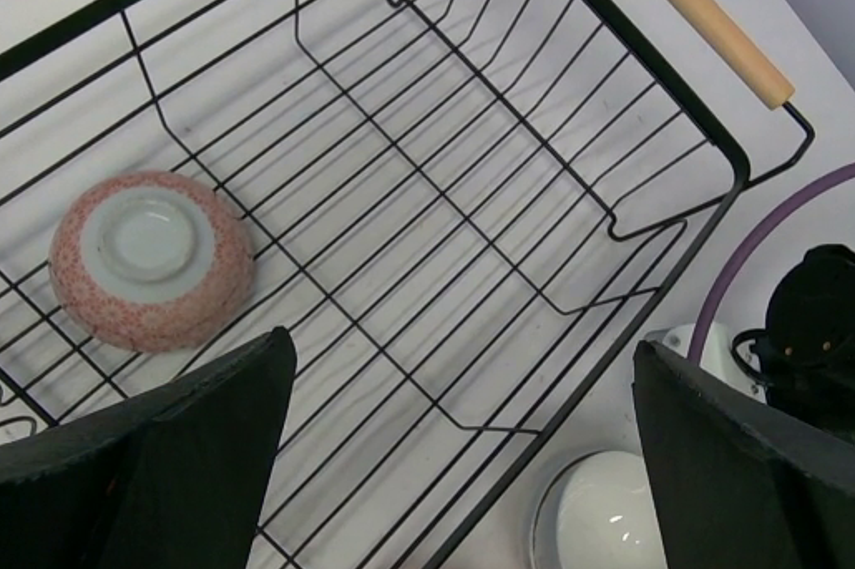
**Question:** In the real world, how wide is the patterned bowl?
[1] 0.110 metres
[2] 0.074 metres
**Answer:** [1]

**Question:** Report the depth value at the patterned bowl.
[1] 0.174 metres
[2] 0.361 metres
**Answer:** [2]

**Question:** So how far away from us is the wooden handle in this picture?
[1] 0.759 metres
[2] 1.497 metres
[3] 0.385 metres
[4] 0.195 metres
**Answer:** [3]

